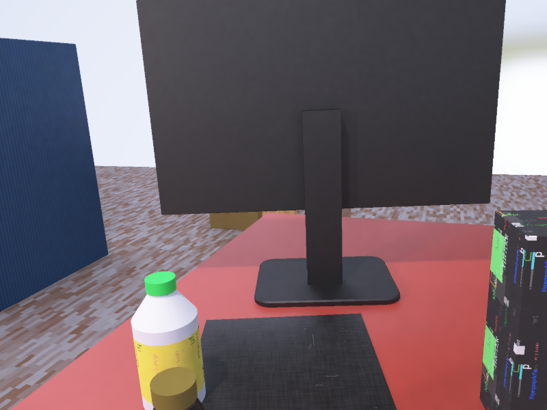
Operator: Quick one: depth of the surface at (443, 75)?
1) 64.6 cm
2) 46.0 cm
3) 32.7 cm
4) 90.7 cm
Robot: 1) 64.6 cm
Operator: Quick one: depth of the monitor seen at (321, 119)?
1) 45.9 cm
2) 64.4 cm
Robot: 2) 64.4 cm
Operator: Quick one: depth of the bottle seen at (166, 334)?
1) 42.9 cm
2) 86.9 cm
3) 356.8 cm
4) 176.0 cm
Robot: 1) 42.9 cm
